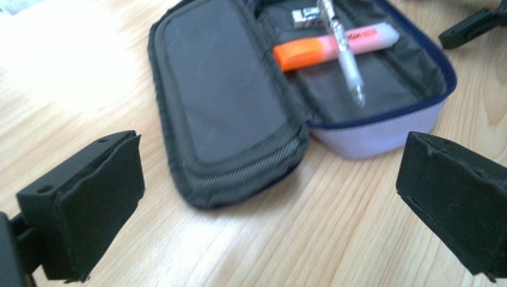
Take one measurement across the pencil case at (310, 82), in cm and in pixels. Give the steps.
True span ≈ 24.6 cm
Endpoints: (159, 111), (444, 57)
Apparent span = √((444 − 159)² + (111 − 57)²) = 290 px
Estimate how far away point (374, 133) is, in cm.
18.1
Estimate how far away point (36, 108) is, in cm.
23.7
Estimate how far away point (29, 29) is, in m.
0.30
